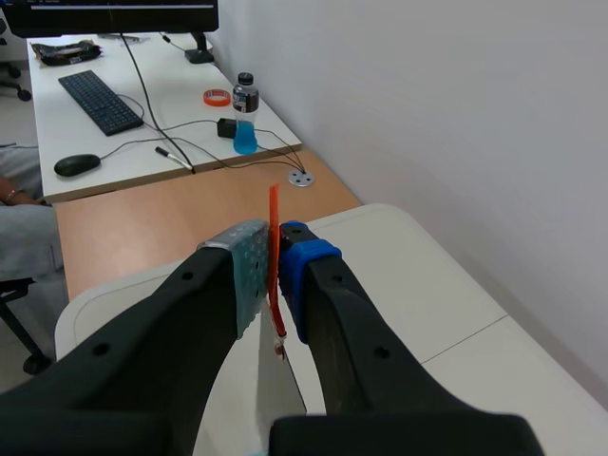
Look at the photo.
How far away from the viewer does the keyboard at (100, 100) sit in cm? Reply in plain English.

Estimated at 114.3 centimeters.

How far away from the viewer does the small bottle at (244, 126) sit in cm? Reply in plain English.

Estimated at 102.3 centimeters.

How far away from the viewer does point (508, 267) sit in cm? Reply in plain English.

Estimated at 65.5 centimeters.

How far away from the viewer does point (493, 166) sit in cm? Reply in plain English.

Estimated at 62.6 centimeters.

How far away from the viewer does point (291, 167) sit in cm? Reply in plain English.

Estimated at 105.2 centimeters.

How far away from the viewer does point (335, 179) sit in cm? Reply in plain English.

Estimated at 104.0 centimeters.

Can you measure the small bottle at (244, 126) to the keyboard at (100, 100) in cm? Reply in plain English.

50.1 centimeters or so.

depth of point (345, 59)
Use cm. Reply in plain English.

Looks like 87.5 centimeters.

